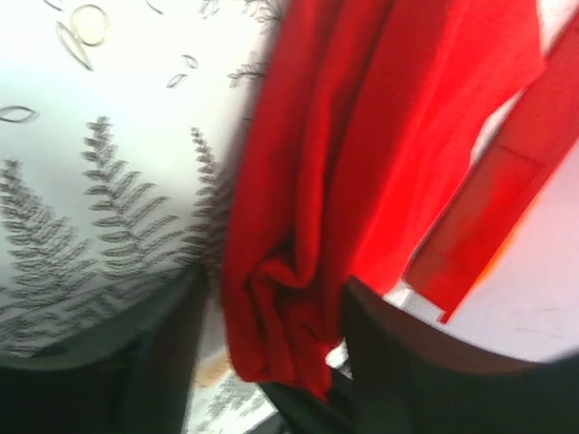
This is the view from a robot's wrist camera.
How far into the scene is pixel (507, 219), counting from the camera? Use cm.
48
What distance separates pixel (132, 189) from the camera? Use cm.
10
Tell me the distance between pixel (132, 189) and pixel (259, 355). Use cm.
8
Say the depth of pixel (496, 313). Use cm.
74
Which sits further from the lens, pixel (249, 200) or pixel (259, 355)?
pixel (259, 355)
Pixel (314, 255) or pixel (369, 358), which one's closer?
pixel (369, 358)
How far do you reckon pixel (496, 313) is from pixel (249, 200)? Use cm.
74
